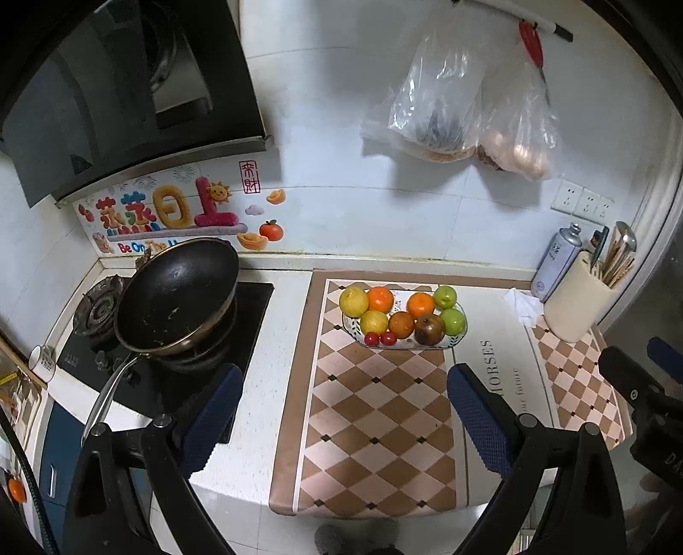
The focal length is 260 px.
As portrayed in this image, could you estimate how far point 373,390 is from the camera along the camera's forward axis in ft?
1.508

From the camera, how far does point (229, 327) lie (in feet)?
1.594

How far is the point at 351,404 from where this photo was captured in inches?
17.38

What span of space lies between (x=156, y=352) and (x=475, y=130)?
26.33 inches

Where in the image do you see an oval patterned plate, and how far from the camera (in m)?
(453, 343), 0.498 m

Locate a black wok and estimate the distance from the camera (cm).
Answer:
(179, 295), 53.3 cm

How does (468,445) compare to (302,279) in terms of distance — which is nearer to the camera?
(468,445)

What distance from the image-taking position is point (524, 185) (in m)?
0.465

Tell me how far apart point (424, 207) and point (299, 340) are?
0.402m

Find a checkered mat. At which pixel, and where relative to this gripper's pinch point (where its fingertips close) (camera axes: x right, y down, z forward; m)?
(376, 410), offset (0.058, 0.182, 0.301)

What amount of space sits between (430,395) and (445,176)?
0.446 metres

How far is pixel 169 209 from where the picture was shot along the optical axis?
1.869 ft

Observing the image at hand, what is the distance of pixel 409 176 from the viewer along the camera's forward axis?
1.631ft

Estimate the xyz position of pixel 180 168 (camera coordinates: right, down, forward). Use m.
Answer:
(-0.392, -0.289, 0.487)

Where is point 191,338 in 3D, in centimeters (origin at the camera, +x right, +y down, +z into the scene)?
(-25.9, 8.3, 38.5)

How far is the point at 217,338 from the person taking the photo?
0.459 meters

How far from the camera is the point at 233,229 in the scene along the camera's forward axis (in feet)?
2.036

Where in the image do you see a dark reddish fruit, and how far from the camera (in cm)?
(428, 330), 47.8 cm

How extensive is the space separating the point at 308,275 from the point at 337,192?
232 millimetres

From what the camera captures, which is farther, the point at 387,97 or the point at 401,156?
the point at 401,156

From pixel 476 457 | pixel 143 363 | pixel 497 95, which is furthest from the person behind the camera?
pixel 143 363
